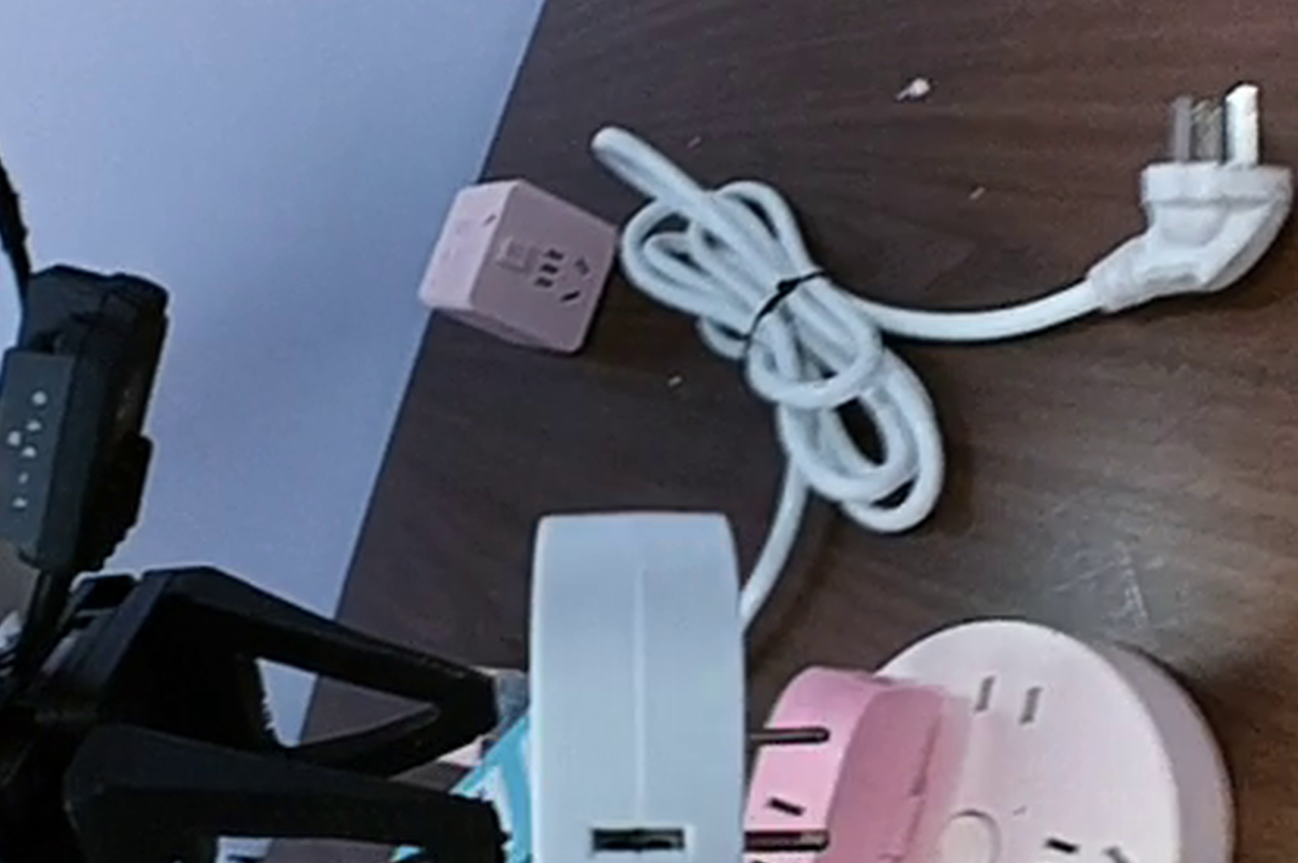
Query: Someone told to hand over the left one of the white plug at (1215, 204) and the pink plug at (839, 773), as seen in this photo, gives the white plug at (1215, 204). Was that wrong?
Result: yes
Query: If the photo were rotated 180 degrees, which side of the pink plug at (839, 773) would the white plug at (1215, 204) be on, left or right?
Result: left
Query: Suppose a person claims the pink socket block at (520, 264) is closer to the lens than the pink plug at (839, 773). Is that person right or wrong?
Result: wrong
